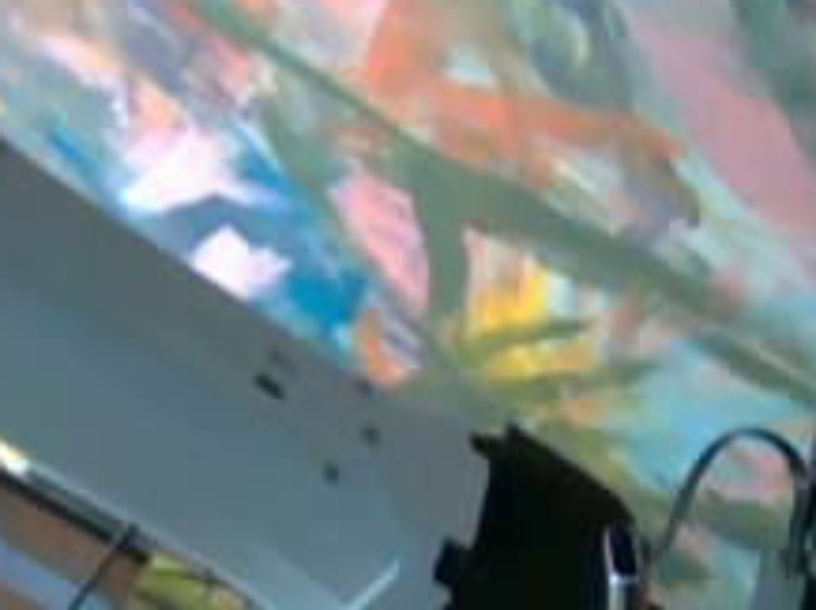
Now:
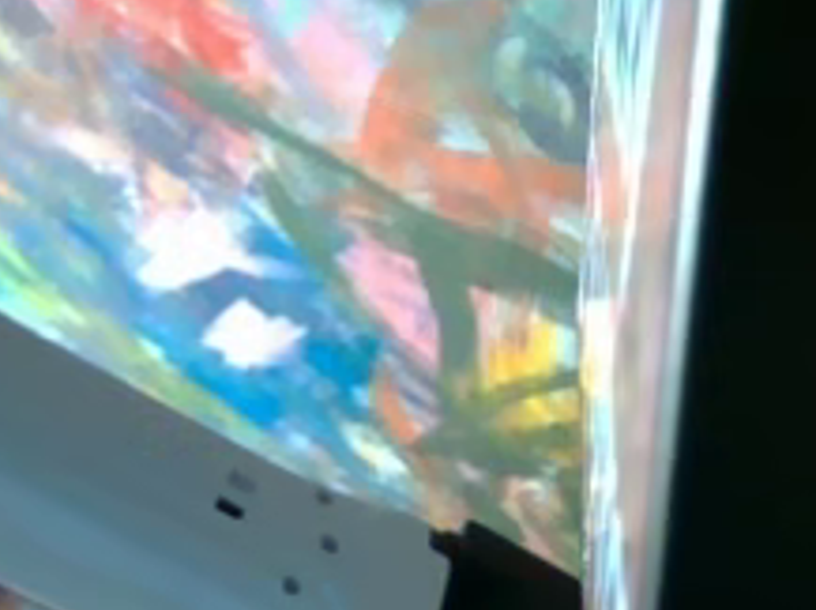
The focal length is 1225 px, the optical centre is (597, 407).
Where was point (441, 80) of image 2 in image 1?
[454, 9]
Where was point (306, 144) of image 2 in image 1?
[307, 69]
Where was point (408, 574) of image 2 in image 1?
[448, 472]
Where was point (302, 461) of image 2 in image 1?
hidden
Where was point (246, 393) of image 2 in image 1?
hidden
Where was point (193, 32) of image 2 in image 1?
out of view
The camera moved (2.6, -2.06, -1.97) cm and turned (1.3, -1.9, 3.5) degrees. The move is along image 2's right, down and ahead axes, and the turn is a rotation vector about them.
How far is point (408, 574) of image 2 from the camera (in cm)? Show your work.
Match in image 1: (448, 472)
Lens distortion: small
With the camera's turn undone = (448, 472) rotated by (-1.3, 1.9, -3.5) degrees = (494, 507)
Parallax in x = 494 − 408 = 86 px
Pixels from centre = 494 − 597 = -103 px
Depth = (focal length × move right − pixels from centre × move ahead) / parallax = (1225 × 2.6 − (-103) × (-1.97)) / 86 = (3185 − 202.91) / 86 = 2982.09 / 86 = 34.7 cm
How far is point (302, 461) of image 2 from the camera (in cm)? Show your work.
Match in image 1: hidden, so can't triangulate
Depth by eye ≈ 158.4 cm
